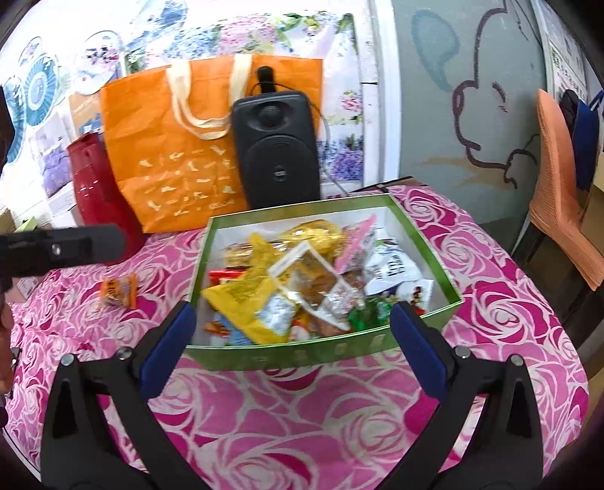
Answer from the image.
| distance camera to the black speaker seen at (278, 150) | 0.316 metres |
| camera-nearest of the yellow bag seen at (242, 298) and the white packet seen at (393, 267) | the yellow bag |
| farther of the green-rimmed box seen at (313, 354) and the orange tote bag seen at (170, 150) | the orange tote bag |
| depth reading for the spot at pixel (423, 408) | 0.147 metres |
